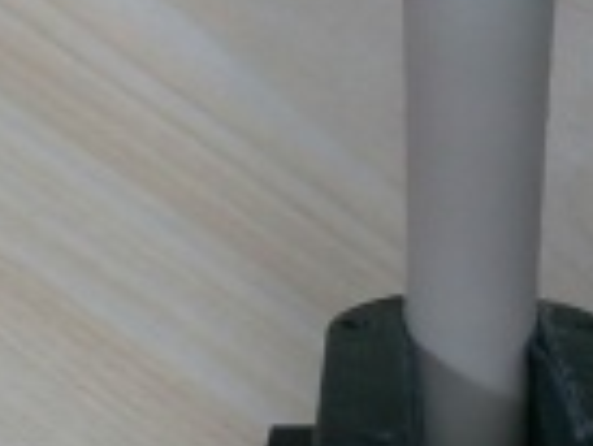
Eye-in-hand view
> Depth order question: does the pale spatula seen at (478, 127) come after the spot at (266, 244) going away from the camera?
no
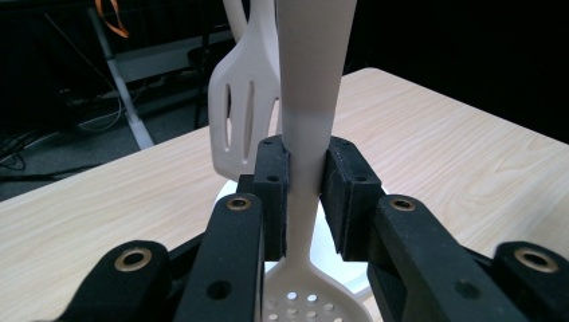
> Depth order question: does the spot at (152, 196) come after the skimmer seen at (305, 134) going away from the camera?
yes
